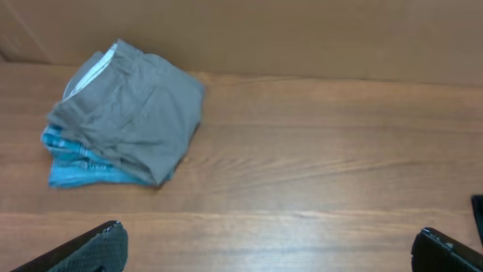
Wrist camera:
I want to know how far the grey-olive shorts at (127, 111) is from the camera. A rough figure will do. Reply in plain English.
Along the camera's viewing axis, the grey-olive shorts at (127, 111) is 24 in out.
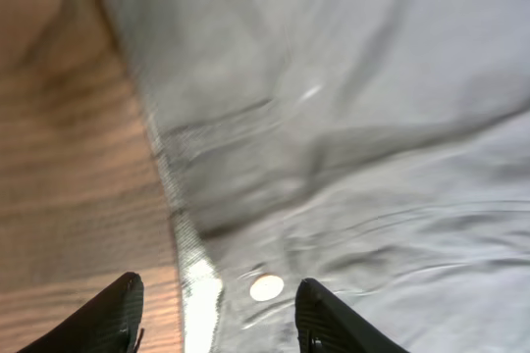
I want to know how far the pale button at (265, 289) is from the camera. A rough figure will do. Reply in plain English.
Along the camera's viewing axis, the pale button at (265, 289) is 7 in out.
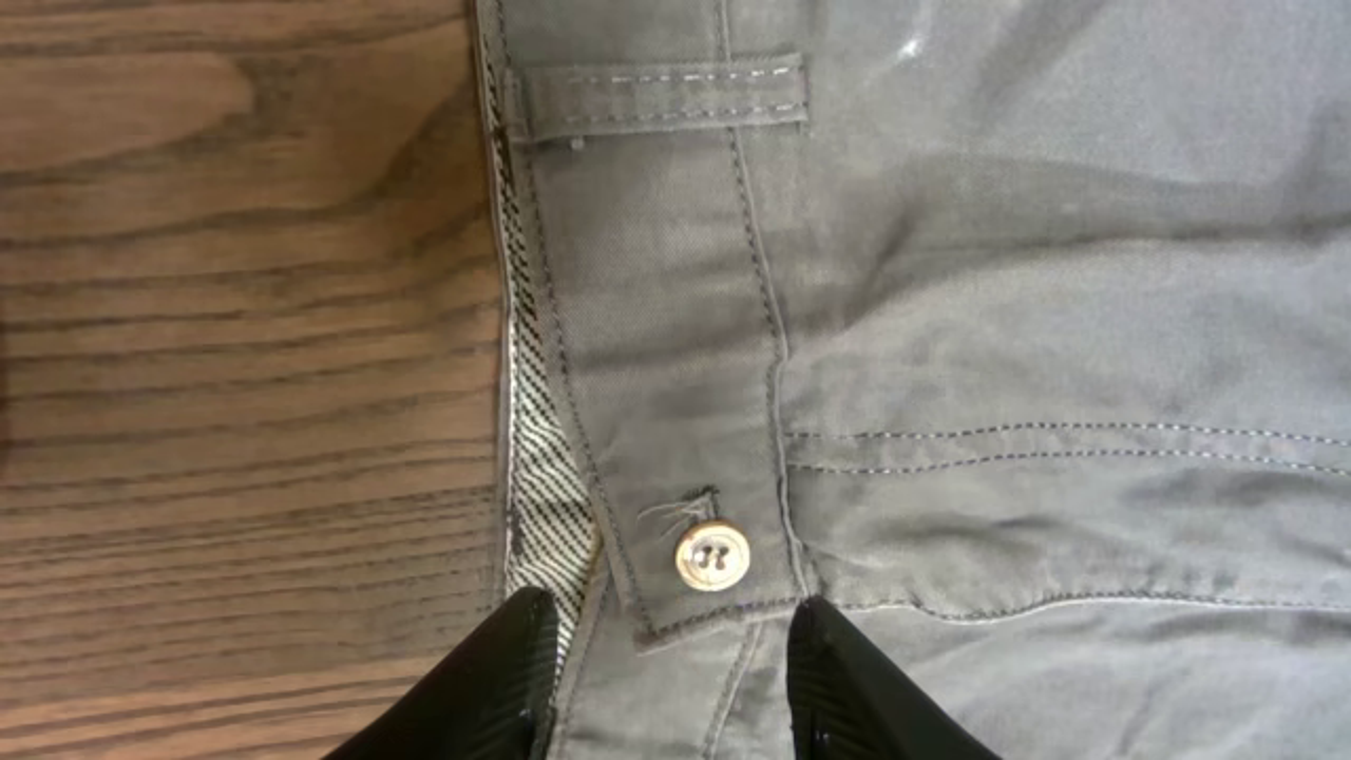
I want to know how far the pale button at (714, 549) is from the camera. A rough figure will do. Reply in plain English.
Along the camera's viewing axis, the pale button at (714, 549) is 6 in out.
